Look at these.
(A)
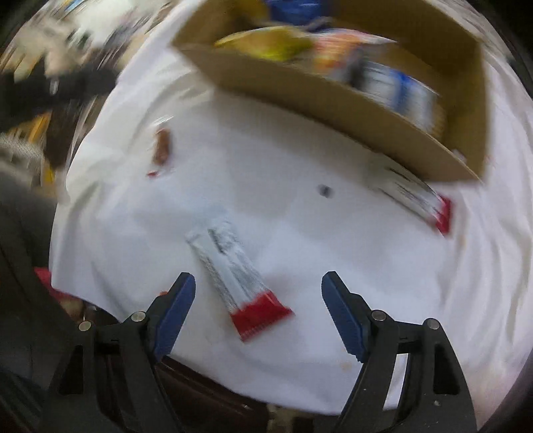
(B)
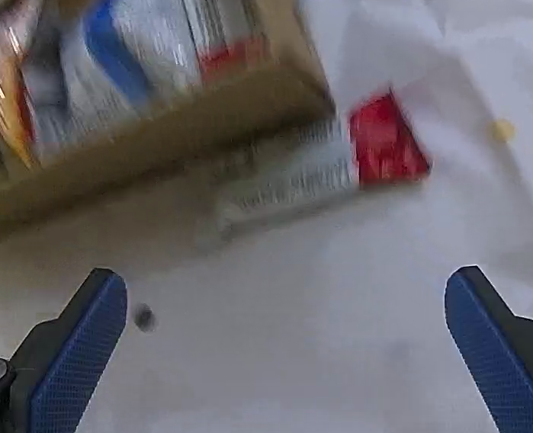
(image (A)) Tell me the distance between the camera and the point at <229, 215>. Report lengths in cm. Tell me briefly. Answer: 17.9 cm, roughly.
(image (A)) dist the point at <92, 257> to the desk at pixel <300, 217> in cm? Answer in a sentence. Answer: It comes to 24.4 cm.
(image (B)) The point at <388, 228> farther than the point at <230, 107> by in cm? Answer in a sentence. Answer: That's about 2.6 cm.
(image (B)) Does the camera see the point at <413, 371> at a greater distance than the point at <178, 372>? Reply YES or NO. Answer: NO
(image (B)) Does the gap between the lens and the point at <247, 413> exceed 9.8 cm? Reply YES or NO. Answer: YES
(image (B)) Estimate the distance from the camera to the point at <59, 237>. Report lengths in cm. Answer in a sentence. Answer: Its depth is about 24.0 cm.
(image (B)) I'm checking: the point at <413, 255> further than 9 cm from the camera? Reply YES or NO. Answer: YES
